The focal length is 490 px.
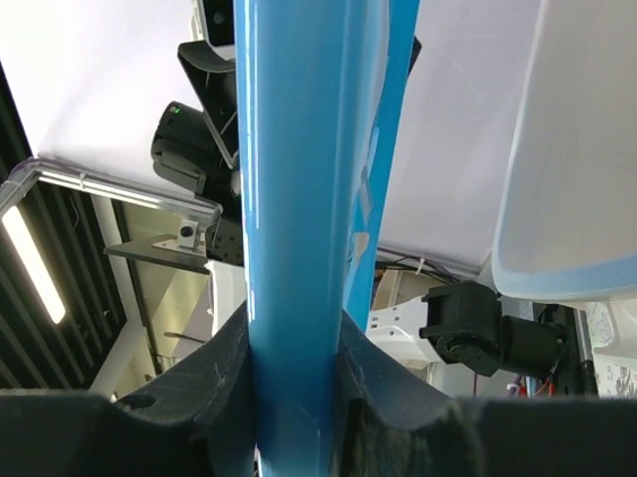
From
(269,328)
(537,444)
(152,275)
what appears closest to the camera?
(537,444)

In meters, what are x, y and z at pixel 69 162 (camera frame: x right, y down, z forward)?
(-0.504, -0.154, 0.964)

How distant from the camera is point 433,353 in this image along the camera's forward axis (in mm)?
555

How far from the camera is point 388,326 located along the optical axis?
22.52 inches

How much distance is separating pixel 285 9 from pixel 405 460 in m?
0.06

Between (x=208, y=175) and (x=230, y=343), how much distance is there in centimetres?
35.5

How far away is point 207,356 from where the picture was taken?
0.09m

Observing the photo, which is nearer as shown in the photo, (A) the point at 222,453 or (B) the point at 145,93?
(A) the point at 222,453

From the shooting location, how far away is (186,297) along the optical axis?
3.47 m

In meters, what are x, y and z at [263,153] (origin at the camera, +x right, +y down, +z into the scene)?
(-0.009, -0.013, 0.077)

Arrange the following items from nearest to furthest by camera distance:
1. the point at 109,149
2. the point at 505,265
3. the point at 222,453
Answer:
the point at 222,453 < the point at 505,265 < the point at 109,149

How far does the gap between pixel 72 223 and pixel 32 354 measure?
2.793 feet

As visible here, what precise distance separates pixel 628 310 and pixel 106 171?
94.1 cm

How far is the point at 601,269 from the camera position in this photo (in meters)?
0.19

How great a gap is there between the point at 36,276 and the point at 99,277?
0.70 m

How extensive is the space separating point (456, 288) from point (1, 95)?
7.976 feet

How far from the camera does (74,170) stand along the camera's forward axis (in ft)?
3.17

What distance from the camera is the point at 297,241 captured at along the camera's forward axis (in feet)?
0.28

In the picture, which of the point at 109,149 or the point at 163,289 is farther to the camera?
the point at 163,289

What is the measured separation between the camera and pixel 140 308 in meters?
3.62

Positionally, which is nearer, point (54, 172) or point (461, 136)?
point (461, 136)

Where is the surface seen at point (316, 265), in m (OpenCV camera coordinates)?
(-0.001, 0.005, 0.087)

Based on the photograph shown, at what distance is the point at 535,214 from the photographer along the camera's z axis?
31.2 centimetres
